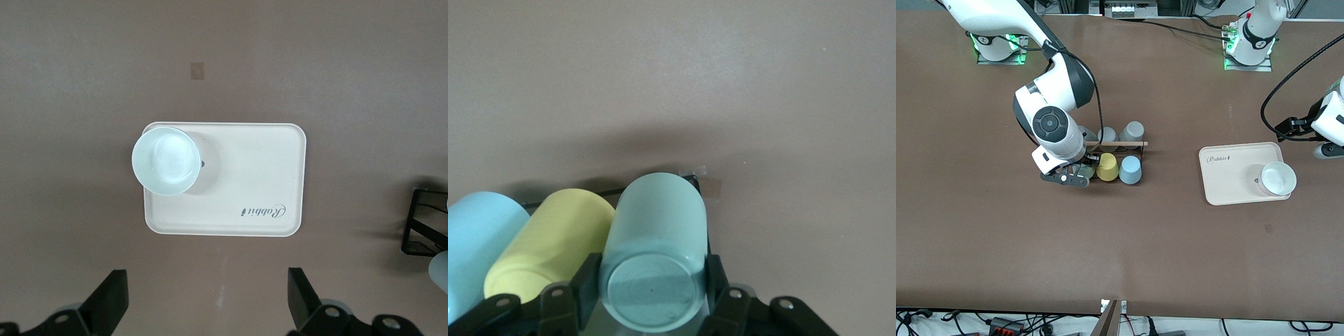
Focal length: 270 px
Q1. Must the end effector translate rightward to align with the tray located at (259,175)? Return JSON.
A1. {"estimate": true}

Q2. How far forward is the tray located at (259,175), measured from the fingertips along where the gripper points? Measure in millimetres. Return JSON.
A2. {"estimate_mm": 360}

